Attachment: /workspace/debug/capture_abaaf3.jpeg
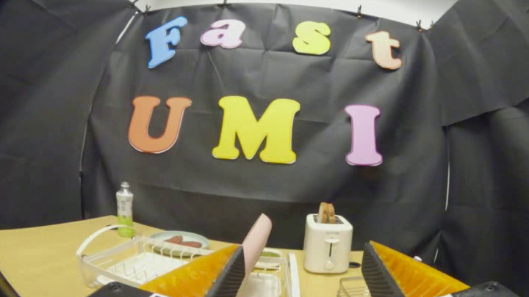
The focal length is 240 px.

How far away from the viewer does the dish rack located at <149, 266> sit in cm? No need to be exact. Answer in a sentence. The camera is 45 cm from the dish rack located at <149, 266>.
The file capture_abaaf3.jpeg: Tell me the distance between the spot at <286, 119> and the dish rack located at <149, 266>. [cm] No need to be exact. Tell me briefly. Looks like 81 cm.
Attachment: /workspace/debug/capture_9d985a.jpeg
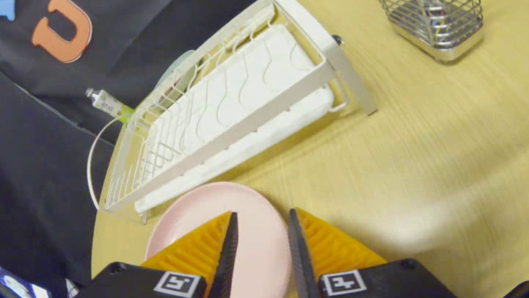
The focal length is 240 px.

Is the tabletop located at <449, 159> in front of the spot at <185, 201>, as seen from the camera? Yep
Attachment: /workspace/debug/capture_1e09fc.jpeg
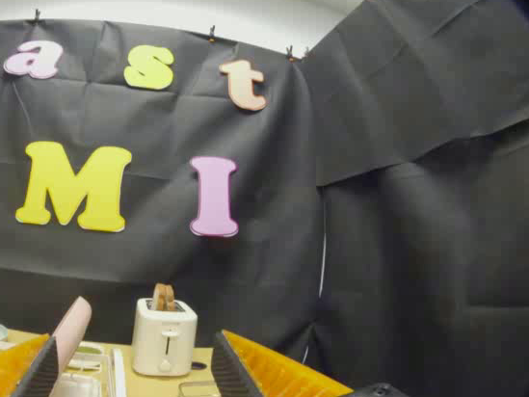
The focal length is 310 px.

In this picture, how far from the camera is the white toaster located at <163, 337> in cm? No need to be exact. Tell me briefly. 53 cm from the camera.
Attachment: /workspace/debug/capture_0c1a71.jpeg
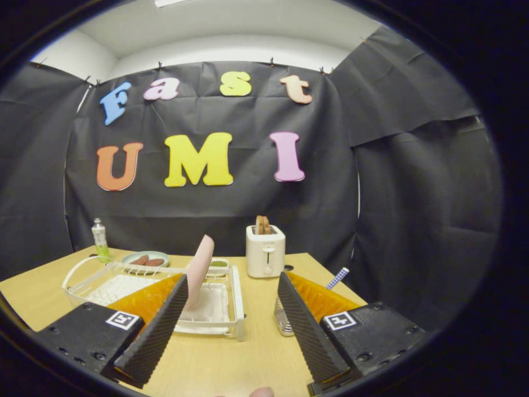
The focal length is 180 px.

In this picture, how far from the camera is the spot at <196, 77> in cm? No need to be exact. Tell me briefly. Maybe 81 cm.
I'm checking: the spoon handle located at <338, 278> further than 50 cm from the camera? Nope
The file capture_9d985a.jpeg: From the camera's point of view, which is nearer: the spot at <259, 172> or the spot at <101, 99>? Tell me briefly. Should be the spot at <259, 172>.
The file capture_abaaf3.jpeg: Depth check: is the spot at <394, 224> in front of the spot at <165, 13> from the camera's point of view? Yep
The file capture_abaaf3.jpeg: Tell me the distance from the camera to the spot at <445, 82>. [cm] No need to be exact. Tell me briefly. Roughly 87 cm.
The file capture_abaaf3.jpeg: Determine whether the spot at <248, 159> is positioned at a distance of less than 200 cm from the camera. Yep
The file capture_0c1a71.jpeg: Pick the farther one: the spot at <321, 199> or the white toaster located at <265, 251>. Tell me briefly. That's the spot at <321, 199>.
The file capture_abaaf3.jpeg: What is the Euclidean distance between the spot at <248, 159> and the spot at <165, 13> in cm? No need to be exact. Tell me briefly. The distance is about 110 cm.
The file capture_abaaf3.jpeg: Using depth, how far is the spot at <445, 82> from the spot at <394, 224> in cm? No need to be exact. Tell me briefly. approx 84 cm
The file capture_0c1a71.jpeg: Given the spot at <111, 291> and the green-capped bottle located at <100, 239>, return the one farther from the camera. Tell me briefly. The green-capped bottle located at <100, 239>.
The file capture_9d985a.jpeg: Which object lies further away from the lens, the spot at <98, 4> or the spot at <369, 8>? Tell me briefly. The farther one is the spot at <98, 4>.
